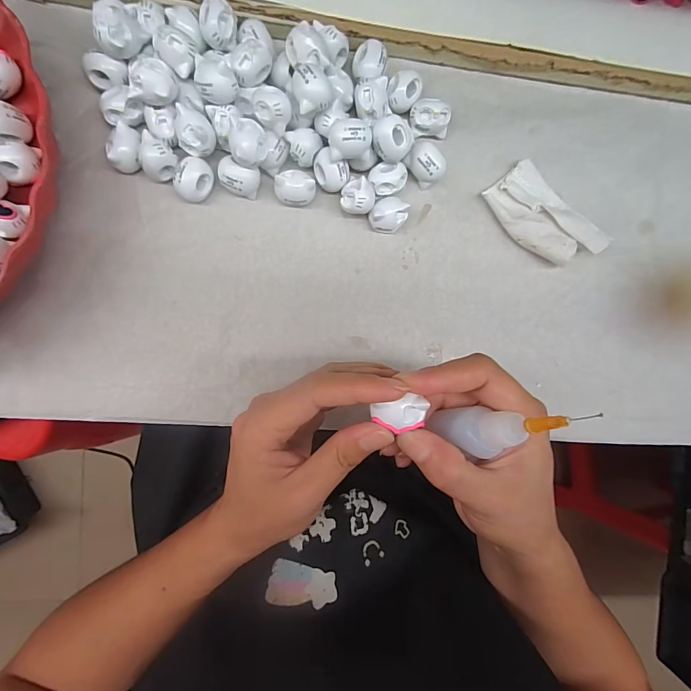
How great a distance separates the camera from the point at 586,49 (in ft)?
0.819

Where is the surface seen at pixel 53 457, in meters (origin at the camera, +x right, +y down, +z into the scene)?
(-0.701, 0.268, 0.912)

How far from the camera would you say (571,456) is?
937 millimetres

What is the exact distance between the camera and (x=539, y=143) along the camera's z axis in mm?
265

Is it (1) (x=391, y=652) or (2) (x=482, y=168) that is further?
(2) (x=482, y=168)

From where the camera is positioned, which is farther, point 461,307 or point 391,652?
point 461,307

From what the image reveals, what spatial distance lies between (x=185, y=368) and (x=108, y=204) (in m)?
0.114

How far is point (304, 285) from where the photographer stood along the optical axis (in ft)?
0.834

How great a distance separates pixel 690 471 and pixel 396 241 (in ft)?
1.855

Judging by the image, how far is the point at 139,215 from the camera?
24.3cm

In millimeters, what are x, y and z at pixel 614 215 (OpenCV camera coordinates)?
(191, -92, 269)

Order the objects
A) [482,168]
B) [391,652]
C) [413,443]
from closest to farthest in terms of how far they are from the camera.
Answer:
[413,443] → [391,652] → [482,168]

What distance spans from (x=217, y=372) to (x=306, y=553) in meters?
0.128

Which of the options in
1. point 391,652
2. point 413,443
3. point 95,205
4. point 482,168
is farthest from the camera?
point 482,168

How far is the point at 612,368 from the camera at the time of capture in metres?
0.268

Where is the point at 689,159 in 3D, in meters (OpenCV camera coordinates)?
(0.250, -0.136, 0.276)

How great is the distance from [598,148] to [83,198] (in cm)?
34.9

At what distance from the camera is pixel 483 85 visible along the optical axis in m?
0.259

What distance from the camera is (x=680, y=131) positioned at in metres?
0.275

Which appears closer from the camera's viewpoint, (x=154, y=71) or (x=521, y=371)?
(x=154, y=71)

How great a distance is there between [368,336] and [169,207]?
155 mm

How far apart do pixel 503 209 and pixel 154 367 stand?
0.834 feet

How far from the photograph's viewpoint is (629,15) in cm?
25.2
